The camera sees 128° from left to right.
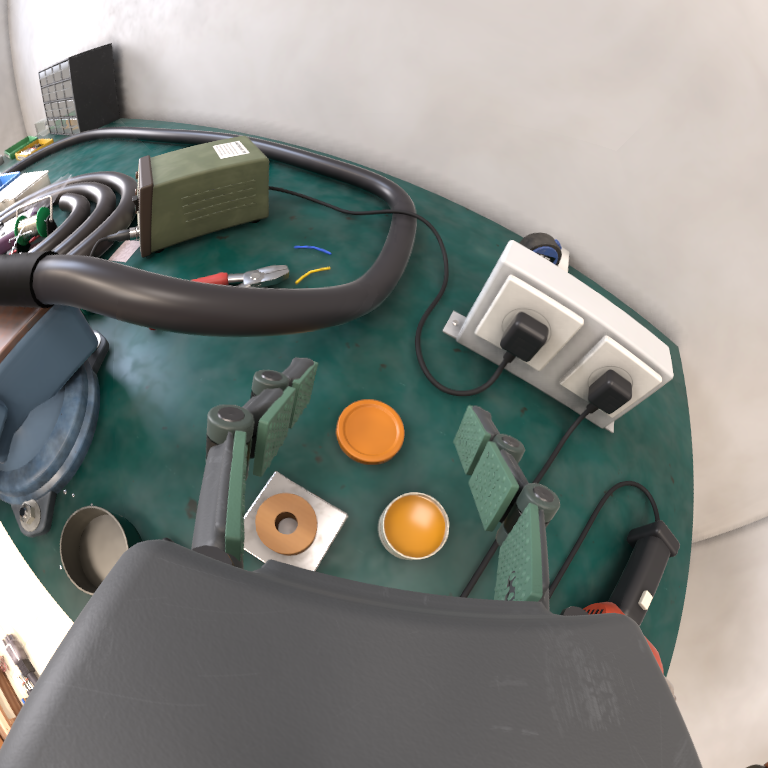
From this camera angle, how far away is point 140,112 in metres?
0.67

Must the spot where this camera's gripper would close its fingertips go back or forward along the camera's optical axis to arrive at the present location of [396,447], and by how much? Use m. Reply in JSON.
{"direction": "forward", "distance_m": 0.127}

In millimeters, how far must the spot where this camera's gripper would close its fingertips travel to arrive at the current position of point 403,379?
179

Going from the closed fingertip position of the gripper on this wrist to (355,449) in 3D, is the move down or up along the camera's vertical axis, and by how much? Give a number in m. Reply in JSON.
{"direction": "down", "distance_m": 0.039}

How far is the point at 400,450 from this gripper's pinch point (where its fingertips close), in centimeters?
14.3

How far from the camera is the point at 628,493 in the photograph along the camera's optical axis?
0.33 metres

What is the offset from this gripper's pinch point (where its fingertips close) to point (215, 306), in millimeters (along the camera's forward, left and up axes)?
(32, 111, 67)

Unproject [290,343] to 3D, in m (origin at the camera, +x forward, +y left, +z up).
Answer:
(0.341, 0.095, 0.041)

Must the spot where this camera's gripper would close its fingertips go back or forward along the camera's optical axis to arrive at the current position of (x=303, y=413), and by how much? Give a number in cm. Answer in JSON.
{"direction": "forward", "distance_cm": 13.6}

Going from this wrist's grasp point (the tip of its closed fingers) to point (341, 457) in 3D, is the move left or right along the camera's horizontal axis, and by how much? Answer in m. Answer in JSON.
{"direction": "left", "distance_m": 0.039}

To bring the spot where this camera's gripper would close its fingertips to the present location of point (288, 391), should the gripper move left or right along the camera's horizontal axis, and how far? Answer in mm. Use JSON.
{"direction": "left", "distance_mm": 41}

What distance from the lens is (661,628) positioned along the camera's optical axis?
240 millimetres

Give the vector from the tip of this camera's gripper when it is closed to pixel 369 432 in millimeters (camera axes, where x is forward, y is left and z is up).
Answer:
(132, 15, -26)

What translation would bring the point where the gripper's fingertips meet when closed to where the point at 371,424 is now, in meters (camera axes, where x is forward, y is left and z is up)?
(0.136, 0.013, -0.019)

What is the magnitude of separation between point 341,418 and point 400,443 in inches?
2.22

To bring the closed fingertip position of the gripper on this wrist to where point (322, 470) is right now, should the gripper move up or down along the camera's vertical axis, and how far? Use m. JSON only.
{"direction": "down", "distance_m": 0.056}

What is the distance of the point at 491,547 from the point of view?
269mm

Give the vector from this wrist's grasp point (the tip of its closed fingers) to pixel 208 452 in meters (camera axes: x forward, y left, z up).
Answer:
(-0.069, 0.059, -0.006)

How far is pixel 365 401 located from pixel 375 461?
58mm

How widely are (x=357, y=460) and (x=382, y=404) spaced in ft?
0.19
